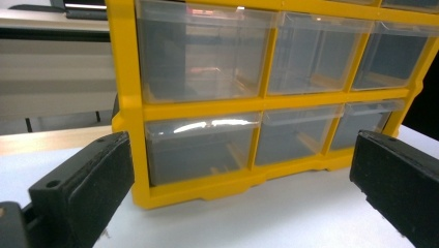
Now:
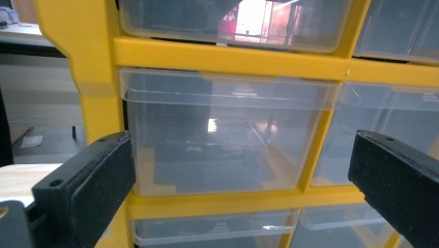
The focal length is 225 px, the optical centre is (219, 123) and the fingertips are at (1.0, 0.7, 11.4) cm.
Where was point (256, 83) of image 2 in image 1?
[224, 9]
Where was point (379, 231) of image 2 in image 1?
[318, 138]
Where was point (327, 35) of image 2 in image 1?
out of view
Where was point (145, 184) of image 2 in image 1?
[152, 97]
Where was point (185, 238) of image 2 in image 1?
[184, 134]
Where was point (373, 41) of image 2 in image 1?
out of view
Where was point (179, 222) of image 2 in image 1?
[178, 123]
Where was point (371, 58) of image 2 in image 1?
out of view
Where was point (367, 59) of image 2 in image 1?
out of view
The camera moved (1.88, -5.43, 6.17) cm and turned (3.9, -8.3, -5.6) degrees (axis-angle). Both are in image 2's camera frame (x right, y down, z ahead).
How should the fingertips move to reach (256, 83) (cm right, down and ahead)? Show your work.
Same point in image 1: (224, 9)
Lens distortion: small
Without the rotation = (224, 9) rotated by (-3.9, 8.3, 5.6) degrees = (267, 28)
Shift in y = 28 - 83 = -55 px
Pixels from centre = 28 - 123 = -95 px
Depth = (focal length * move down - pixels from centre * move ahead) / shift = (225 * (-5.43) - (-95) * 6.17) / (-55) = (-1221.75 - (-586.15)) / (-55) = -635.6 / (-55) = 11.6 cm
Right of the camera = (x - centre x) * depth / focal length = (256 - 219) * 11.6 / 225 = 1.9 cm
Down from the camera = (y - centre y) * depth / focal length = (83 - 123) * 11.6 / 225 = -2.1 cm
Offset = (right, down, depth) - fingertips = (1.9, -2.1, 11.6) - (1.0, 0.7, 11.4) = (0.9, -2.8, 0.2) cm
Is that point where the fingertips would close? no
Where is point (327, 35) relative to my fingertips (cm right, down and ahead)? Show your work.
Same point in image 1: out of view, so can't triangulate
Depth ≈ 12.0 cm
Right of the camera = (x - centre x) * depth / focal length = (327 - 219) * 12.0 / 225 = 5.8 cm
Down from the camera = (y - centre y) * depth / focal length = (35 - 123) * 12.0 / 225 = -4.7 cm
Offset = (right, down, depth) - fingertips = (5.8, -4.7, 12.0) - (1.0, 0.7, 11.4) = (4.8, -5.4, 0.6) cm
Is that point where the fingertips would close? no
